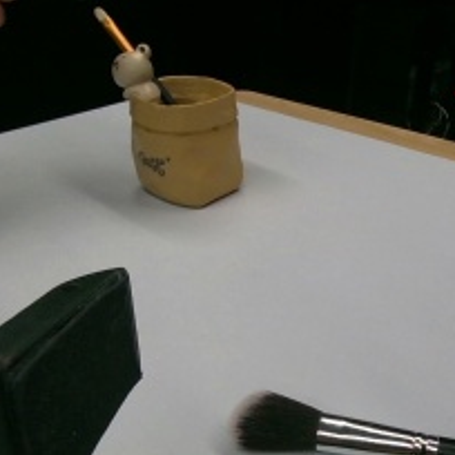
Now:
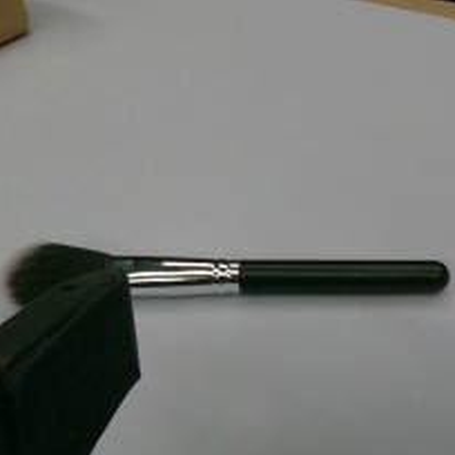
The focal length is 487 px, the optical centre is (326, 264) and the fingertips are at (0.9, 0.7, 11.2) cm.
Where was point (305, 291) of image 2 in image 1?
out of view
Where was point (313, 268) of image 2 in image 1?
out of view
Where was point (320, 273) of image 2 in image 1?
out of view
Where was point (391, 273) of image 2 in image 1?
out of view
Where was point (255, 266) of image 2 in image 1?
[453, 446]
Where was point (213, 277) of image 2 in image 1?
[412, 450]
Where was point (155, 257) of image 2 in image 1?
[359, 421]
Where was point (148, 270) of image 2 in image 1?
[353, 434]
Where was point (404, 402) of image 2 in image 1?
out of view
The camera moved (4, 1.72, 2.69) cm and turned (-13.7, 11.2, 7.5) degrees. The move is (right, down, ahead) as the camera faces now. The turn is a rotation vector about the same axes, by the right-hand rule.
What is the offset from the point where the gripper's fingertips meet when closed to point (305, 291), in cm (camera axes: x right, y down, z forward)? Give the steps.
Same point in image 1: out of view, so can't triangulate
Estimated depth ~ 16.9 cm
Right of the camera = (x - centre x) * depth / focal length = (305 - 326) * 16.9 / 487 = -0.7 cm
Down from the camera = (y - centre y) * depth / focal length = (291 - 264) * 16.9 / 487 = 0.9 cm
Offset = (right, down, depth) - fingertips = (-0.7, 0.9, 16.9) - (0.9, 0.7, 11.2) = (-1.6, 0.2, 5.7) cm
Between the fingers? no
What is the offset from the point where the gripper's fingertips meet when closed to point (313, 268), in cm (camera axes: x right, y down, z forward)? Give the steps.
Same point in image 1: out of view, so can't triangulate
Estimated depth ~ 16.8 cm
Right of the camera = (x - centre x) * depth / focal length = (313 - 326) * 16.8 / 487 = -0.4 cm
Down from the camera = (y - centre y) * depth / focal length = (268 - 264) * 16.8 / 487 = 0.1 cm
Offset = (right, down, depth) - fingertips = (-0.4, 0.1, 16.8) - (0.9, 0.7, 11.2) = (-1.3, -0.6, 5.6) cm
Between the fingers? no
